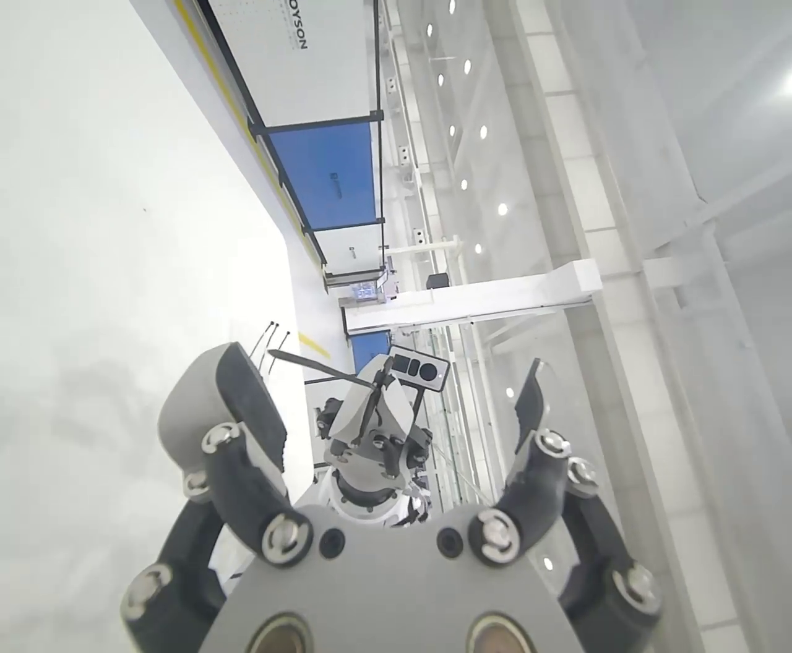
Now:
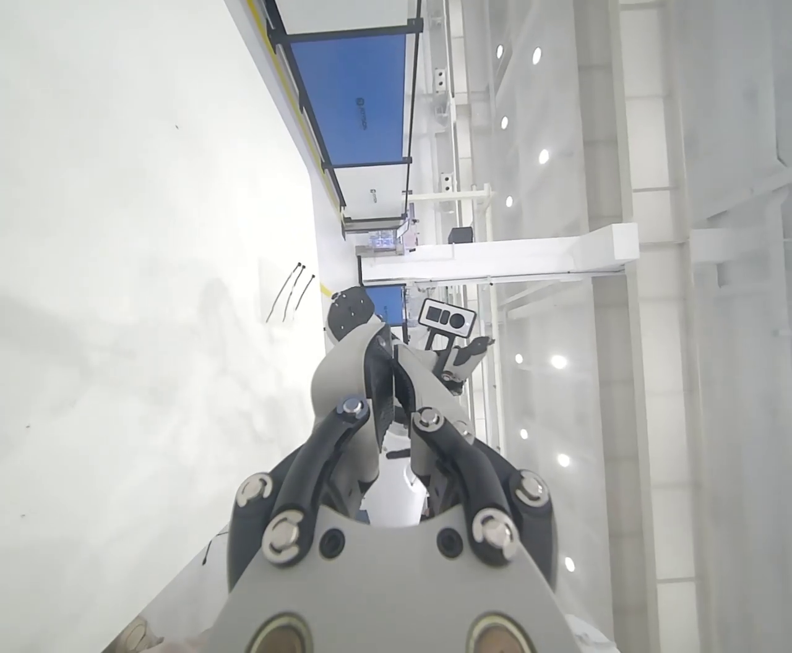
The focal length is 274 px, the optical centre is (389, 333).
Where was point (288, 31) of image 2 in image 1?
[267, 124]
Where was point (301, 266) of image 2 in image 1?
[274, 324]
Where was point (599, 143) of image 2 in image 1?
[547, 195]
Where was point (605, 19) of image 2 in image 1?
[533, 103]
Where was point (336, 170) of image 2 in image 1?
[316, 233]
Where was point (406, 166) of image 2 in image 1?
[380, 225]
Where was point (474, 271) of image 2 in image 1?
[454, 313]
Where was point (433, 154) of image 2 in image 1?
[404, 213]
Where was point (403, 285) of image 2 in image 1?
[388, 331]
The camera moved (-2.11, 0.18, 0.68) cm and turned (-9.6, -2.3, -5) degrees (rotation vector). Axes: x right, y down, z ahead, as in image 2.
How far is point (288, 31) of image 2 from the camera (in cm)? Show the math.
In image 1: (267, 124)
Lens distortion: small
Without the rotation = (267, 124) rotated by (9.6, 2.3, 5) degrees = (284, 33)
Shift in x = 284 - 288 = -4 px, too small to triangulate
Depth ≈ 142.5 cm
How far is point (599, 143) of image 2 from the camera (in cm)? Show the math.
In image 1: (547, 195)
Lens distortion: small
Without the rotation = (547, 195) rotated by (9.6, 2.3, 5) degrees = (595, 144)
Shift in x = 595 - 599 = -4 px, too small to triangulate
Depth ≈ 322.1 cm
